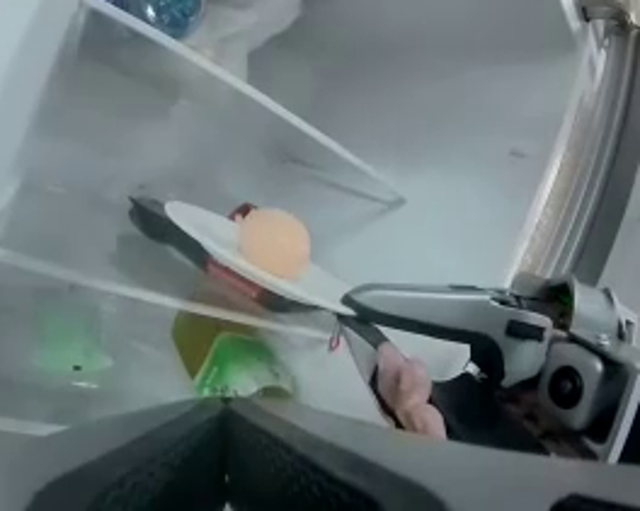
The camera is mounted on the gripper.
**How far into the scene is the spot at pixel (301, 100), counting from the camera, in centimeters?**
Estimated at 62.7 centimetres.

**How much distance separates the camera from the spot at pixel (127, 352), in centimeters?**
I'd estimate 50.4 centimetres.

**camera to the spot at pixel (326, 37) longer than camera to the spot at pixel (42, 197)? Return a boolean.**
true

